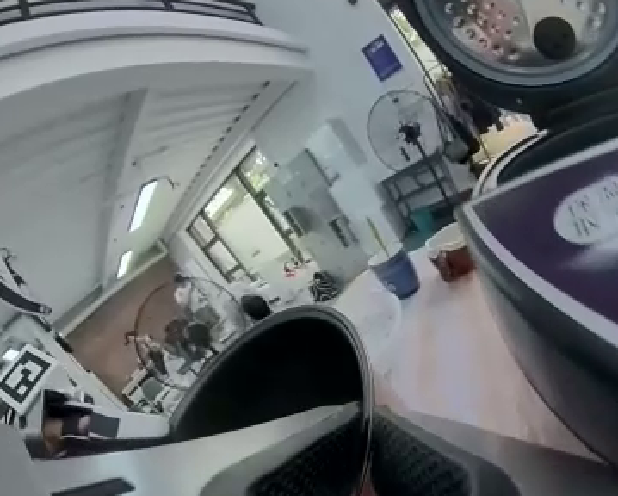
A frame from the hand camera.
* **point (257, 167) z-depth:** 4.47 meters
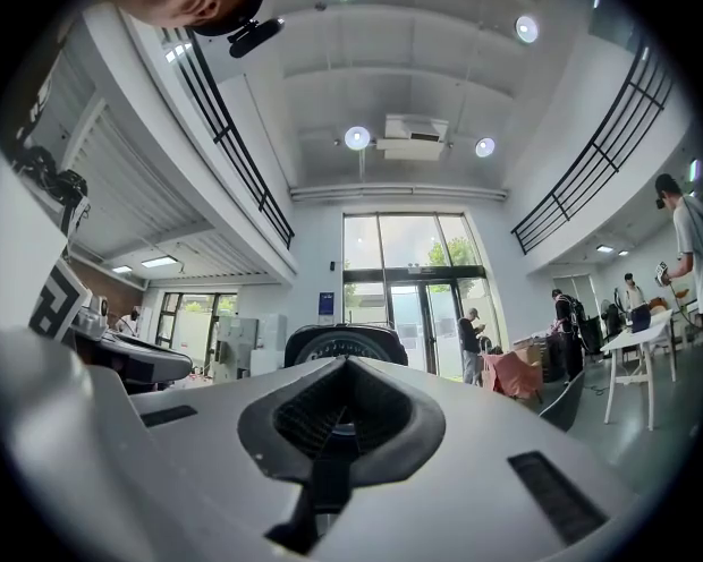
* **point (357, 130) z-depth:** 2.78 meters
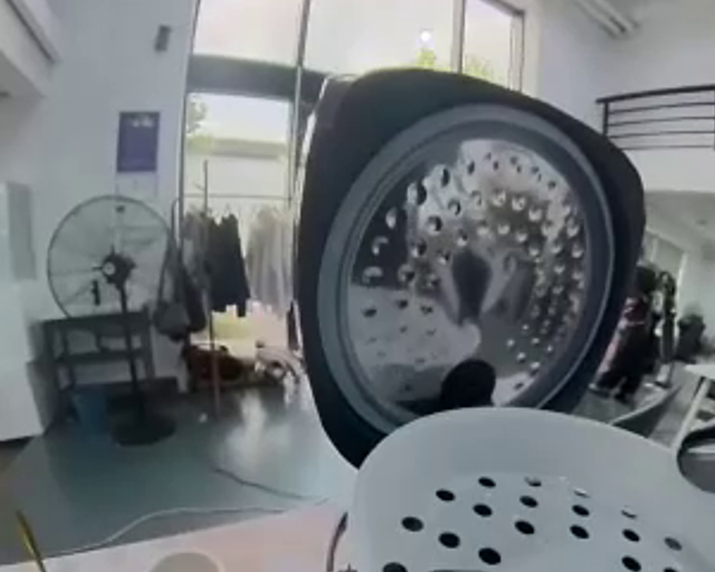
* **point (296, 365) z-depth:** 2.91 meters
